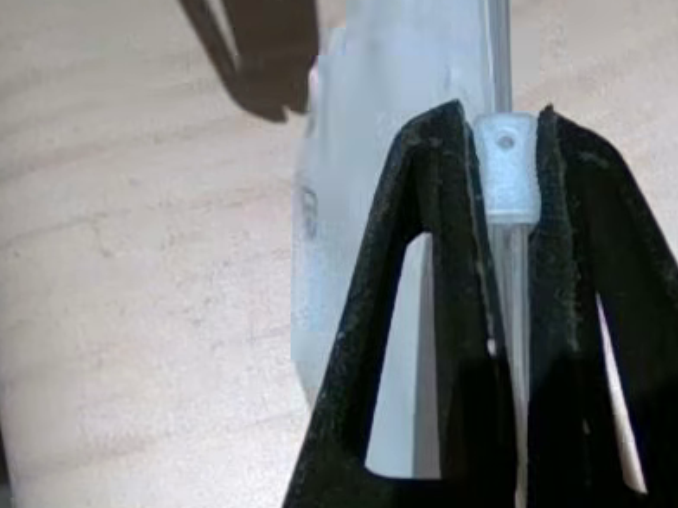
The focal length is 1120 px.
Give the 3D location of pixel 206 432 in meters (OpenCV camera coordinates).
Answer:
(-0.027, 0.036, 0.236)

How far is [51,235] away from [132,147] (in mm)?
27

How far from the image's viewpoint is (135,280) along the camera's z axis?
0.250 metres

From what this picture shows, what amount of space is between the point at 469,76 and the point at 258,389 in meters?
0.129

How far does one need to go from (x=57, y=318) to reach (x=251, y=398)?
50 millimetres

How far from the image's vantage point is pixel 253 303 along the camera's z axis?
0.243 metres

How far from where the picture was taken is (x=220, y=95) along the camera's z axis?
0.856ft

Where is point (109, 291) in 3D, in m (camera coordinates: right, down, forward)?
(-0.050, 0.007, 0.251)

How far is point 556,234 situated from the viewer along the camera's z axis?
101 millimetres

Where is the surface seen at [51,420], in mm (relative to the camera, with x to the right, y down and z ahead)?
(-62, 35, 246)

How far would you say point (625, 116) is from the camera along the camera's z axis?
0.784 feet

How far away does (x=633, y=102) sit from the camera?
0.240 meters

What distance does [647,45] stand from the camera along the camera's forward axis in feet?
0.799

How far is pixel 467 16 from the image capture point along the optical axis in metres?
0.121

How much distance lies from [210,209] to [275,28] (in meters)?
0.047

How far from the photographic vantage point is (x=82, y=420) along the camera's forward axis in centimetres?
24.3
